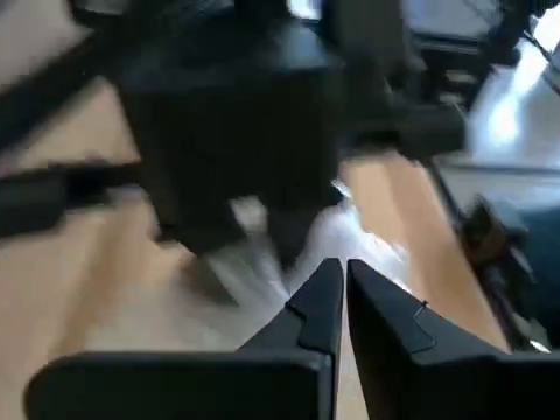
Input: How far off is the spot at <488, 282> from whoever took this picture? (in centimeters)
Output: 30.7 cm
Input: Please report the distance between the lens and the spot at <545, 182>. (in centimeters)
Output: 164.9 cm
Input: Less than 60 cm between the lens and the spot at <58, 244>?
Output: yes
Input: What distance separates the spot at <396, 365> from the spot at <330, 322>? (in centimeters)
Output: 1.3 cm
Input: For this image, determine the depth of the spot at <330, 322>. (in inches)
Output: 2.6 in
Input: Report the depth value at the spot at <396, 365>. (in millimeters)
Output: 62 mm
